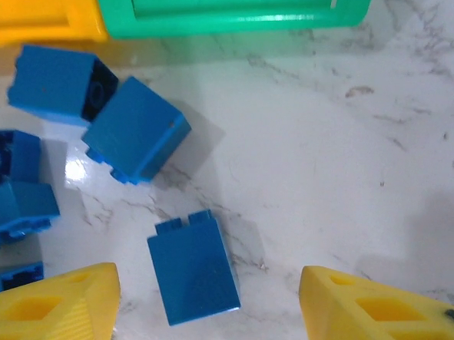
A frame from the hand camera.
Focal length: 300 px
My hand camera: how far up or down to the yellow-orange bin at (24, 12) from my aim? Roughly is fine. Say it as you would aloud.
up: seventy-eight millimetres

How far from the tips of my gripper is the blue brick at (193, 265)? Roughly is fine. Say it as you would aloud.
thirty-six millimetres

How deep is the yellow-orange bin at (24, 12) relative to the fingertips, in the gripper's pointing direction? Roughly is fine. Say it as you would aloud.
eighty-eight millimetres

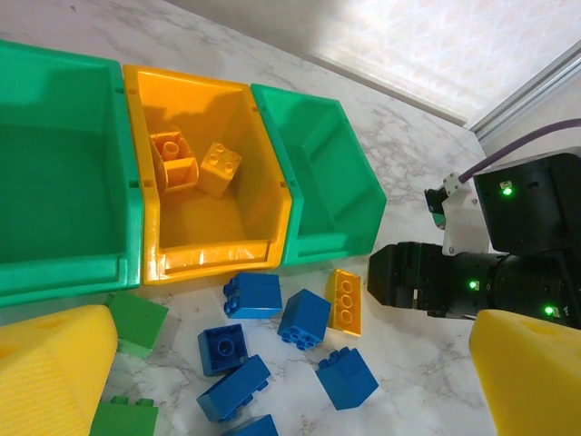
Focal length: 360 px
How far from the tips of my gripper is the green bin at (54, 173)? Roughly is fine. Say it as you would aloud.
two hundred ninety-three millimetres

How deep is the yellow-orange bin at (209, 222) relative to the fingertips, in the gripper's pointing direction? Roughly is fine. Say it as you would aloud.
two hundred twenty-nine millimetres

